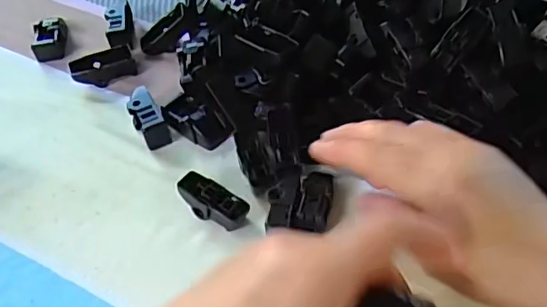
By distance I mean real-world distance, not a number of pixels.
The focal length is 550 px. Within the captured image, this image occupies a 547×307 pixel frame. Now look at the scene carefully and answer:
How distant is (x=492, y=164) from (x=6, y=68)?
39.2 cm

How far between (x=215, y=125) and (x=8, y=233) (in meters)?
0.15

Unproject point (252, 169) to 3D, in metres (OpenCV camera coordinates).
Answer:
(-0.013, 0.010, 0.349)

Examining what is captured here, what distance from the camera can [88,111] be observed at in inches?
16.67

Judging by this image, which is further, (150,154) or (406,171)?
(150,154)

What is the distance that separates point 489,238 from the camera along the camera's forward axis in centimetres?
24.0

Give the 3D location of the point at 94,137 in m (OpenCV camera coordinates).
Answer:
(-0.131, -0.011, 0.403)

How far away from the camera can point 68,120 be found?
417 mm

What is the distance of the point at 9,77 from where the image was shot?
17.97 inches

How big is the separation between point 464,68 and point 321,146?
4.66 inches

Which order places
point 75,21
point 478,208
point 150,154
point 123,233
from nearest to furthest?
point 478,208 < point 123,233 < point 150,154 < point 75,21

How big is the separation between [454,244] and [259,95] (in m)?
0.19

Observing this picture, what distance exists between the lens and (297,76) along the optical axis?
358 mm

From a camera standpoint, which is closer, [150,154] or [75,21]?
[150,154]

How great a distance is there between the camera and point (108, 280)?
32.3cm

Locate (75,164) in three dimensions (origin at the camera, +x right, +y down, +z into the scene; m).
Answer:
(-0.138, 0.007, 0.385)

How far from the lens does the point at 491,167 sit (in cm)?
26.6

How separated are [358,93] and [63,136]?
21.7cm

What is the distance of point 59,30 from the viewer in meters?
0.48

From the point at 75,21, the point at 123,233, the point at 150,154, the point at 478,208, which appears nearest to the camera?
the point at 478,208

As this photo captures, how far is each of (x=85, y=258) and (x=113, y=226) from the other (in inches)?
1.00

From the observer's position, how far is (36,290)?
326mm

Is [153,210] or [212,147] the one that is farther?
[212,147]
